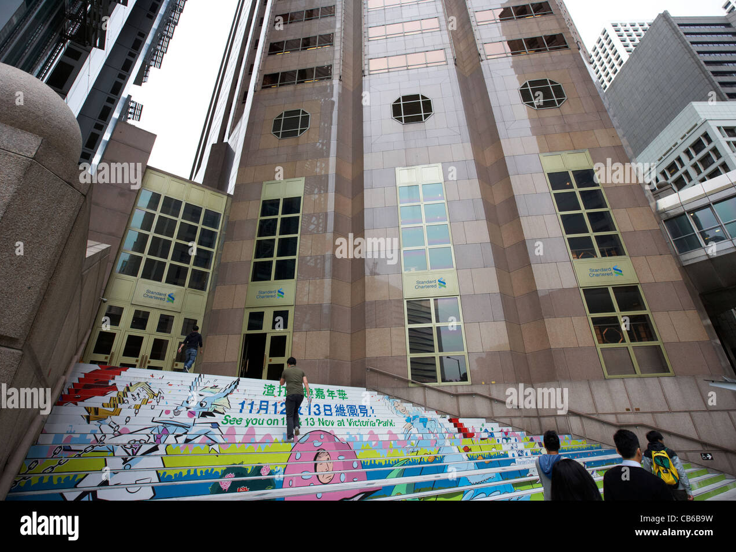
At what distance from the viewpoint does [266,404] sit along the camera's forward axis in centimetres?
1014

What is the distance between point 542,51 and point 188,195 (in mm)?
25112

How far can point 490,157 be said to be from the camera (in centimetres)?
2135

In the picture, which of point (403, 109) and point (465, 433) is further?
point (403, 109)

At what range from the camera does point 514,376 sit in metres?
15.8

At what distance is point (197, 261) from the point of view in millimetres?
19591

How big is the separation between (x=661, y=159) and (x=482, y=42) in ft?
244

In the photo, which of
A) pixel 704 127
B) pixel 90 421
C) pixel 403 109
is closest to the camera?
pixel 90 421

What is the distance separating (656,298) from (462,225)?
31.1ft

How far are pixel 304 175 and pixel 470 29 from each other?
17.2 meters

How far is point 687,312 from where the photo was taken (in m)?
15.5

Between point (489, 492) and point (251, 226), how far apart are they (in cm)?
1795

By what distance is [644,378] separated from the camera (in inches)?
580

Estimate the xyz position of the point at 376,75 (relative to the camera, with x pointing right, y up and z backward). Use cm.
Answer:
(57, 1460, -2508)

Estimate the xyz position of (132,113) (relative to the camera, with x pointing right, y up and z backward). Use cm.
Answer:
(-3987, 2747, -5805)

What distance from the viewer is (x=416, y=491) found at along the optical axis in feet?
22.6

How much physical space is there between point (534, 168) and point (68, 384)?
22110mm

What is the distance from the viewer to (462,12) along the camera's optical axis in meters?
27.0

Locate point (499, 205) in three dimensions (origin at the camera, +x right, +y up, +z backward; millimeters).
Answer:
(7617, 4065, -20024)

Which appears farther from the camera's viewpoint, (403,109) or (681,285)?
(403,109)

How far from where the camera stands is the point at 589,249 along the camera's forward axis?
17573 millimetres
